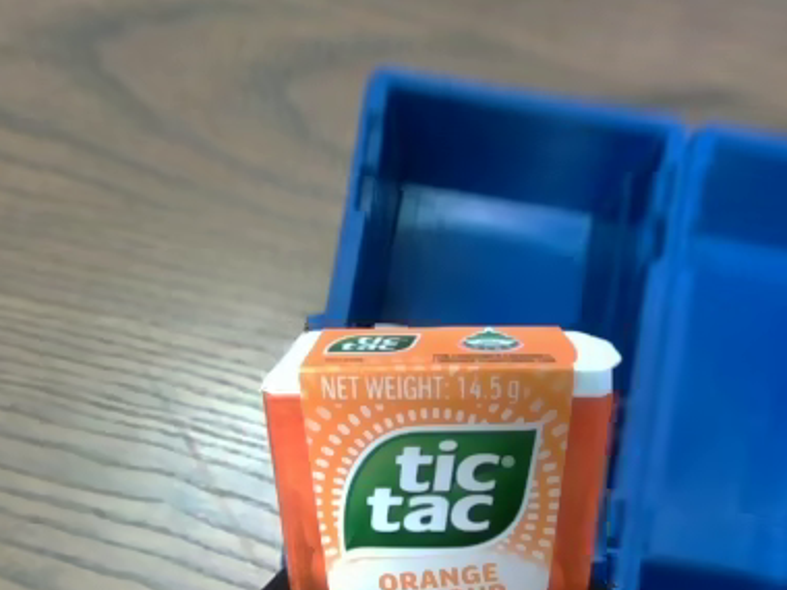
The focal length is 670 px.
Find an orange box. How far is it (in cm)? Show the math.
Pixel: (438, 425)
Edges: (284, 532), (593, 532)
Apparent size = 593 - 284 = 309 px
Physical size ~ 3.6 cm
Depth = focal length * physical size / apparent size = 670 * 3.6 / 309 = 7.8 cm
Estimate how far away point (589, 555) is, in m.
0.079
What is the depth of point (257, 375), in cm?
28.0
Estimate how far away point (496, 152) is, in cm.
23.8
